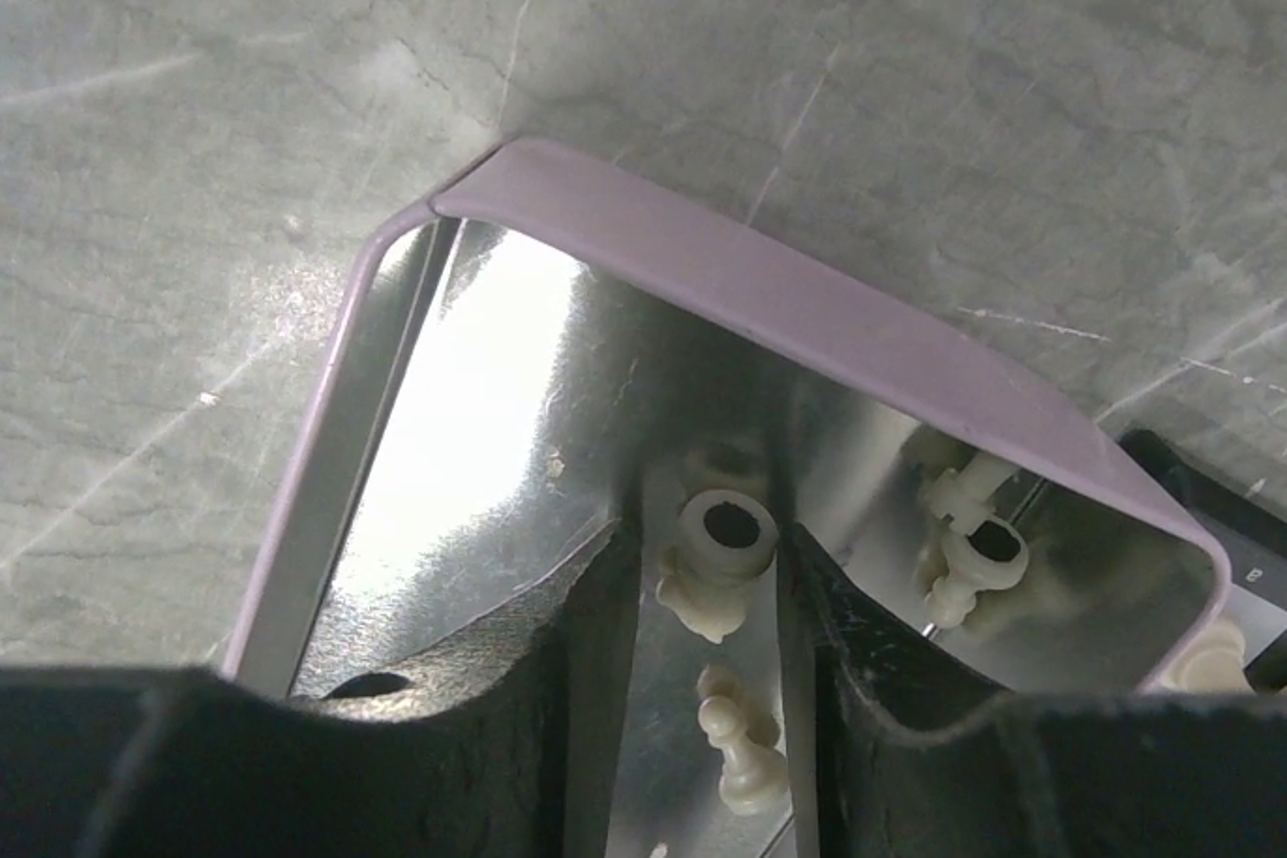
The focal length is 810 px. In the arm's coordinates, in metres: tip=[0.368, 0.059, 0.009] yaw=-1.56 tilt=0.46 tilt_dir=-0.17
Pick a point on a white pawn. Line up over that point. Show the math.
White pawn: pixel (755, 783)
Going straight down, the gripper lands at: (705, 531)
Gap right in the picture ~ 0.008 m
Gap up in the picture ~ -0.054 m
Picture right, in the arm's axes = (cos(yaw), sin(yaw)) = (cos(-1.56), sin(-1.56)) = (0.011, -1.000)
Picture up, in the arm's axes = (-sin(yaw), cos(yaw)) = (1.000, 0.011)
Move = gap right * picture right + gap up * picture up = 0.008 * (0.011, -1.000) + (-0.054) * (1.000, 0.011) = (-0.054, -0.009) m
New position = tip + move = (0.368, 0.059) + (-0.054, -0.009) = (0.314, 0.050) m
Length of the move = sqrt((-0.054)**2 + (-0.009)**2) = 0.055 m
Lined up before moving (within 0.02 m)? 0.055 >= 0.02, so no
